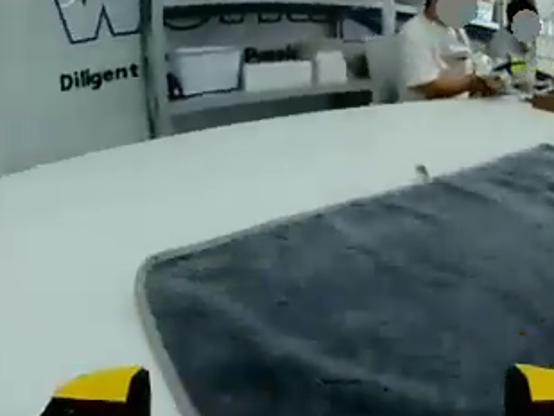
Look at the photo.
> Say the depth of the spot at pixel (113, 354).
Approximately 0.22 m.
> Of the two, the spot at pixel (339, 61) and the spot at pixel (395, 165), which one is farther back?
It's the spot at pixel (339, 61).
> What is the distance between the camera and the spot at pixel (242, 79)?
The camera is 2.22 m from the spot at pixel (242, 79).
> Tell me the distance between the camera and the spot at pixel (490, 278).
I'd estimate 0.25 m.
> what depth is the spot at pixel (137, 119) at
It's roughly 2.36 m from the lens.
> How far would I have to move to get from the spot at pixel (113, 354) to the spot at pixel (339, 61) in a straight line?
Best guess: 2.60 m.
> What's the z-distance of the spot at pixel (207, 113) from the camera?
Roughly 2.51 m from the viewpoint.
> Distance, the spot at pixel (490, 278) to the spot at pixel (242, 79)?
Roughly 2.17 m.
